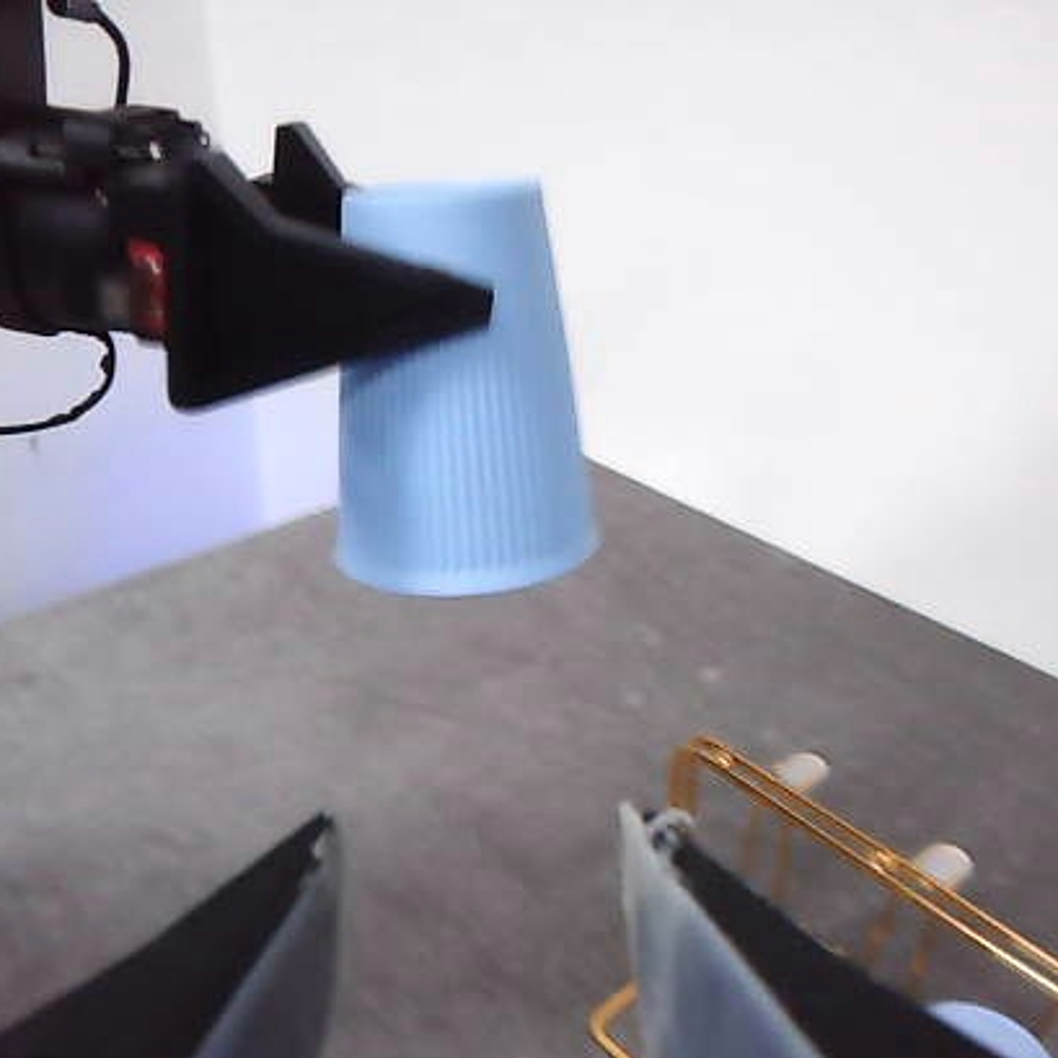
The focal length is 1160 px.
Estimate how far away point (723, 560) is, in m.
1.020
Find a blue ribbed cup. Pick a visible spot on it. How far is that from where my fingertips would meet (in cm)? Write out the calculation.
Where the fingertips would meet: pixel (511, 896), depth: about 12.3 cm
Blue ribbed cup: pixel (466, 479), depth: about 31.4 cm
Ahead = object depth - fingertip depth = 31.4 - 12.3 = 19.1 cm
Right of the fingertips: about -1.0 cm
Down from the fingertips: about -6.7 cm
Straight-line distance = sqrt(ahead^2 + right^2 + down^2) = sqrt(19.1^2 + (-1.0)^2 + (-6.7)^2) = 20.3 cm
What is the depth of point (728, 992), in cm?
9.6
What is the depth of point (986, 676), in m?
0.883
